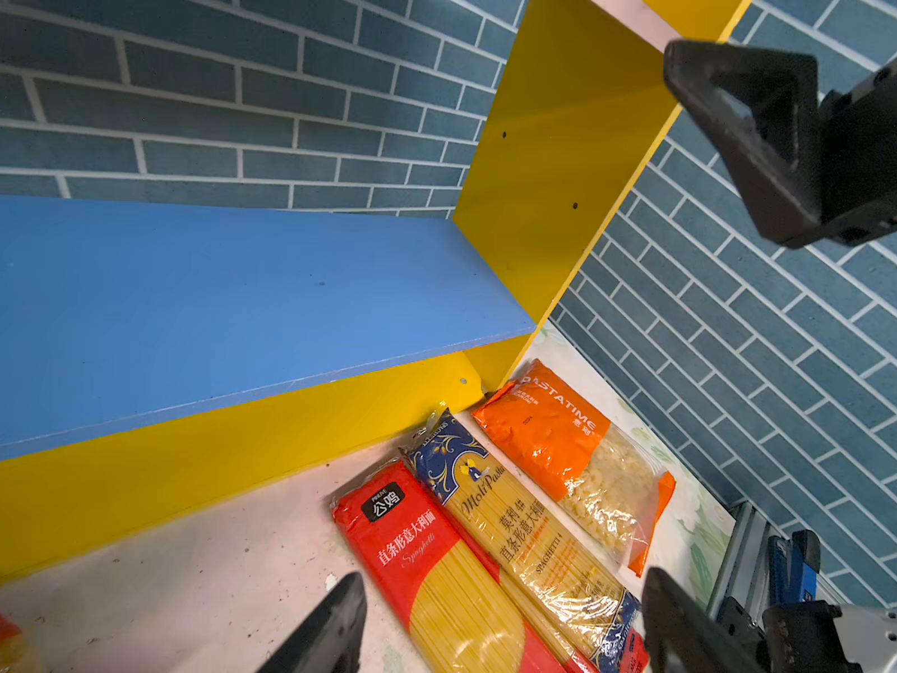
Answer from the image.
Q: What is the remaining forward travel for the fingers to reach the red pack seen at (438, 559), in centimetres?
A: The red pack seen at (438, 559) lies ahead of the gripper tips, along the gripper axis, by 17.6 centimetres.
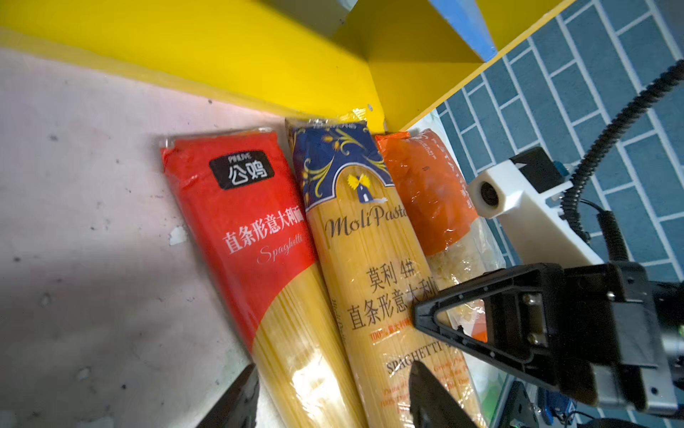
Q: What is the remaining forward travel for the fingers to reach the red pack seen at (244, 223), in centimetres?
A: The red pack seen at (244, 223) lies ahead of the gripper tips, along the gripper axis, by 7.4 centimetres.
